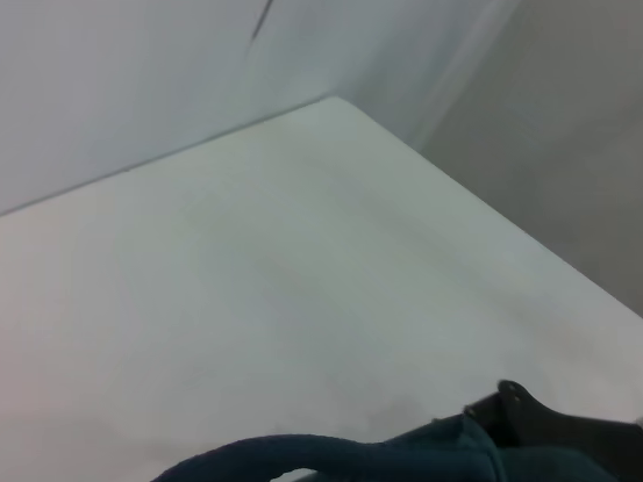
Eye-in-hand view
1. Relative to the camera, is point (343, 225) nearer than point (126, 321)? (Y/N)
N
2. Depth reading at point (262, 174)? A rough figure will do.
62 cm
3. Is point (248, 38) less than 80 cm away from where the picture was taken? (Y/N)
Y
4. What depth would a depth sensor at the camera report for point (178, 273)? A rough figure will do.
48 cm
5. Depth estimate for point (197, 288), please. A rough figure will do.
48 cm
